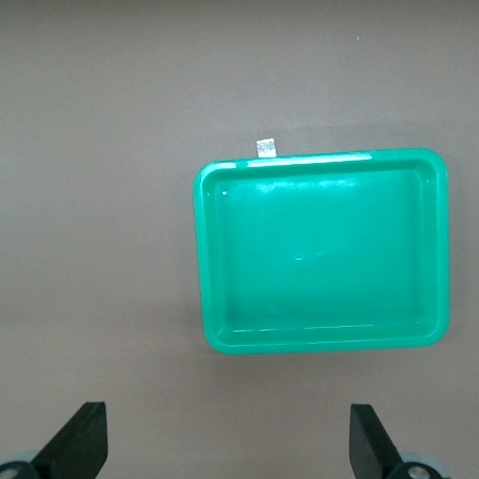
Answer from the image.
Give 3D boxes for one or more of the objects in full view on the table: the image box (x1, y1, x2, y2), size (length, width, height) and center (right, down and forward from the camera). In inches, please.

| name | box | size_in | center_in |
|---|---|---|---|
| green plastic tray | [194, 149, 449, 354] | [12.8, 10.3, 1.6] | [4.4, 0.8, 21.8] |

